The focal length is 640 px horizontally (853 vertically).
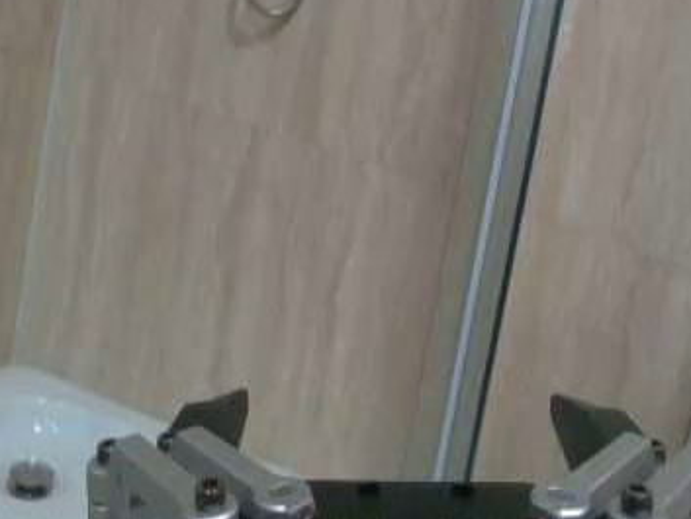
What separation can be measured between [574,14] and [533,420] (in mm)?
559

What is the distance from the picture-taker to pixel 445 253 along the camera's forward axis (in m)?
1.18

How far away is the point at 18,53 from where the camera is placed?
3.846 feet

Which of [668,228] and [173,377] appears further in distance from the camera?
[173,377]

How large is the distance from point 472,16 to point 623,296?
1.557 feet

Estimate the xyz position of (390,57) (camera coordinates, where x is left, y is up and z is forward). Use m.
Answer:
(-0.086, 0.286, 1.181)

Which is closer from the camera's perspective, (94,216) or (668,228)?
(668,228)

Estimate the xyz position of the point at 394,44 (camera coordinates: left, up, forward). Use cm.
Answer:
(-9.3, 30.6, 117.8)

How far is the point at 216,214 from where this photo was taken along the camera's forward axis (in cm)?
124.8

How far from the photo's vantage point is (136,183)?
4.148 ft

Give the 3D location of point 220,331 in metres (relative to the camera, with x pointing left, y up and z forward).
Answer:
(0.242, -0.102, 1.264)

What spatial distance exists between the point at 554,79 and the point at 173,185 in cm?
73.7

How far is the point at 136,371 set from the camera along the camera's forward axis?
129.5 centimetres

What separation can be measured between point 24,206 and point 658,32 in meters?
1.23

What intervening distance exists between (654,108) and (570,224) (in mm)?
216

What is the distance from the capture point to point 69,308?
1.30 meters

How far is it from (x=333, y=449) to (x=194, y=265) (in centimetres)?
37.9

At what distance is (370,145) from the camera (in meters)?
1.20

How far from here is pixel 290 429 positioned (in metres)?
1.26

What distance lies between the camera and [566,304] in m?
1.17
